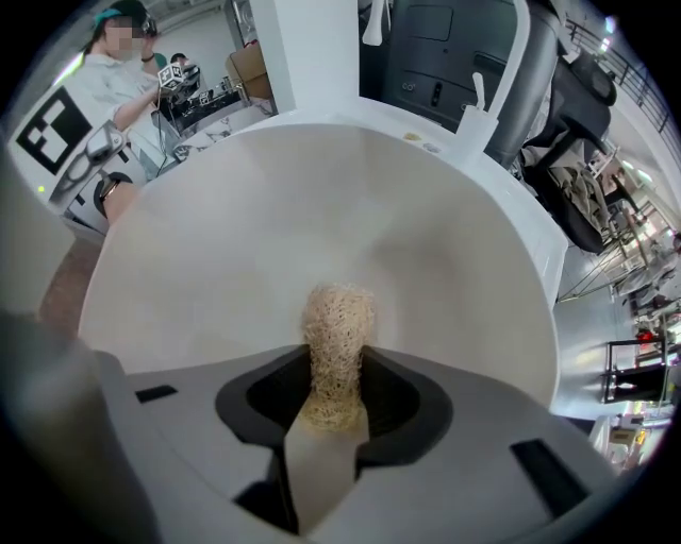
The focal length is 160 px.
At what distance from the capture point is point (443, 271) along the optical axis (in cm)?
14.9

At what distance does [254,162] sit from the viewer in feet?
0.44

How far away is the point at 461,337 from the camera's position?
0.12 metres

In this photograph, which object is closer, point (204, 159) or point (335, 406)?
point (335, 406)

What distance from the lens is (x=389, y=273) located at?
0.521 ft

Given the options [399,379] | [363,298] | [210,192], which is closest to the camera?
[399,379]

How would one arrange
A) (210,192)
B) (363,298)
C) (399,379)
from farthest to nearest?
1. (210,192)
2. (363,298)
3. (399,379)

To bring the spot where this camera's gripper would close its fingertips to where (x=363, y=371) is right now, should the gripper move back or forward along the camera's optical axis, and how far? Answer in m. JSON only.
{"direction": "back", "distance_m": 0.021}

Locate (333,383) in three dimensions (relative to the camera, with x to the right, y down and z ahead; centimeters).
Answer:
(-0.3, 6.8, 8.4)

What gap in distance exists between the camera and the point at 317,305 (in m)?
0.10

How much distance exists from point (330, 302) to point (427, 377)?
0.217ft

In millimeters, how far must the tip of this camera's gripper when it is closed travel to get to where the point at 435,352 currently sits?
98

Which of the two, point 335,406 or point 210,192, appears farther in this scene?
point 210,192

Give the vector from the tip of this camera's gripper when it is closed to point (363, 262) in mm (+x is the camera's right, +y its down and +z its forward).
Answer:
(33, -59, 59)

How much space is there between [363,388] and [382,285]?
94 millimetres

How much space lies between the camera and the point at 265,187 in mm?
151

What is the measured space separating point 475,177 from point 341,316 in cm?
32.7

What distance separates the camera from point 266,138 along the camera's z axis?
0.407 ft

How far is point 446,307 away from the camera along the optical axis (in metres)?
0.14

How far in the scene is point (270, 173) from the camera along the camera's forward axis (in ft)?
0.48

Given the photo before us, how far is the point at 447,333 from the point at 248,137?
0.878 ft

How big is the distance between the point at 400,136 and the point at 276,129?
30.2 cm

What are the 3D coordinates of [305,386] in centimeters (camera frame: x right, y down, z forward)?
(-2.0, 7.4, 8.7)

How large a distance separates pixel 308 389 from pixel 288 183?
184 millimetres

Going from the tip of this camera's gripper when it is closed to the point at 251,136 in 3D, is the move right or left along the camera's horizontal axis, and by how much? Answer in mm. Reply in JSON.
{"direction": "left", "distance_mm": 78}

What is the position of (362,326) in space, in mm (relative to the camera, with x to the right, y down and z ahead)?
(15, 36, 95)
